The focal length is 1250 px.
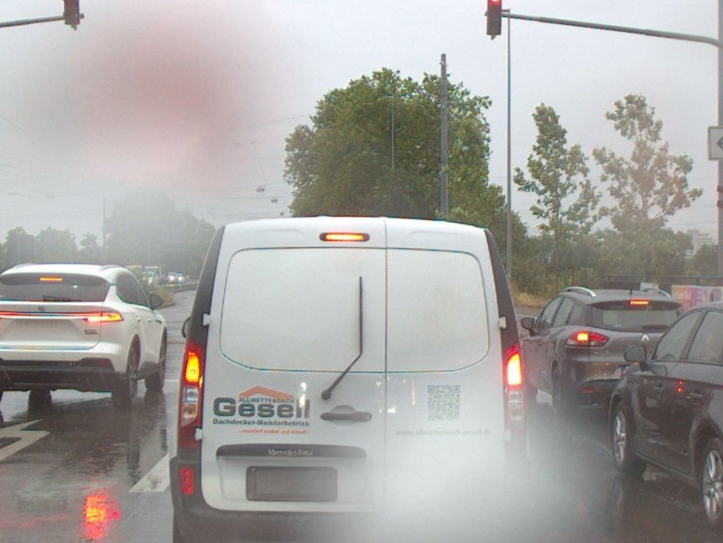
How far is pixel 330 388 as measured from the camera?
5.75 metres

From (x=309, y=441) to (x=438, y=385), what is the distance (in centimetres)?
64

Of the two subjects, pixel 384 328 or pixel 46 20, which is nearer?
pixel 384 328

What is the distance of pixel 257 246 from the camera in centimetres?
583

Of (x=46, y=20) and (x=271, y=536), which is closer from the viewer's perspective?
(x=271, y=536)

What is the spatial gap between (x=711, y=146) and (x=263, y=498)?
1890 centimetres

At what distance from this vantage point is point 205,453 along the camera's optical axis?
575cm

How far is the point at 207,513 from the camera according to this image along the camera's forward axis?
5.67 m

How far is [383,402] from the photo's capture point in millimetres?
5745

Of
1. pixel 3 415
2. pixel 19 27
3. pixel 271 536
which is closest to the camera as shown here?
pixel 271 536

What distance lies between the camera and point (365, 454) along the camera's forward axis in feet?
18.8

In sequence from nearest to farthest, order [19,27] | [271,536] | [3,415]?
[271,536] < [3,415] < [19,27]

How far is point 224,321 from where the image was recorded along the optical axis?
5.79 meters

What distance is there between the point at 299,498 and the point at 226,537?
1.22ft

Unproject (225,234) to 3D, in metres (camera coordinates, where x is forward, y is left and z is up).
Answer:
(5.72, 0.62, 0.16)

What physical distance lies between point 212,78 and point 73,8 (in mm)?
17924

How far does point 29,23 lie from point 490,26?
331 inches

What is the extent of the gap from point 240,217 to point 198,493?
4.01 ft

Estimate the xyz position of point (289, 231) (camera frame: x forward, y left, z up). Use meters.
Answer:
(5.84, 0.33, 0.18)

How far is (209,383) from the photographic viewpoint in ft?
18.9

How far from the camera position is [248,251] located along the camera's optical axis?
19.1 ft

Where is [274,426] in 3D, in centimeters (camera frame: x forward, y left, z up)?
(574, 40, -68)
